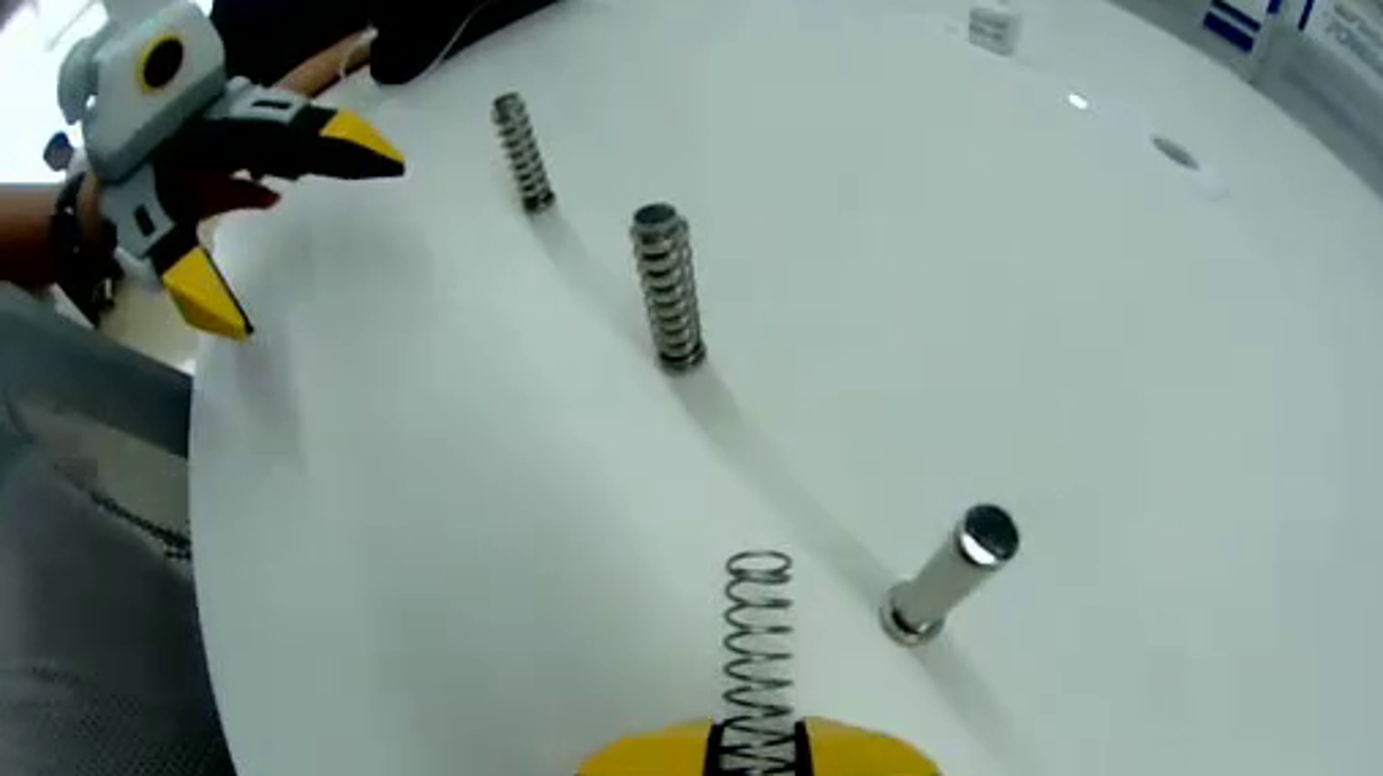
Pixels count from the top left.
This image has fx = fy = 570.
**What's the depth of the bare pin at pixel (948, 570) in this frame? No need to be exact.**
10 centimetres.

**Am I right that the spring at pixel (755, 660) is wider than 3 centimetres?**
Nope.

